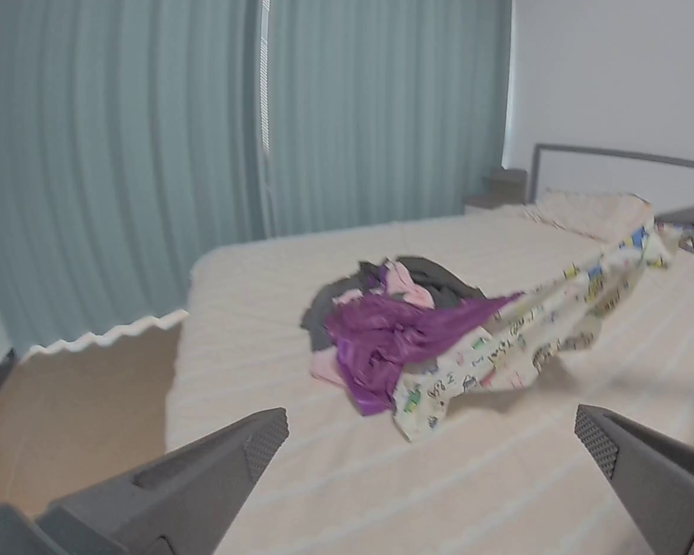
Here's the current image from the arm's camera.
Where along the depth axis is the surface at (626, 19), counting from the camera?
Approximately 84.7 centimeters.
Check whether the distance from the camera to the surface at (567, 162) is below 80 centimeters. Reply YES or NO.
NO
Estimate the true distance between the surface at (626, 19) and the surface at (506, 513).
I'd say 215.6 centimeters.
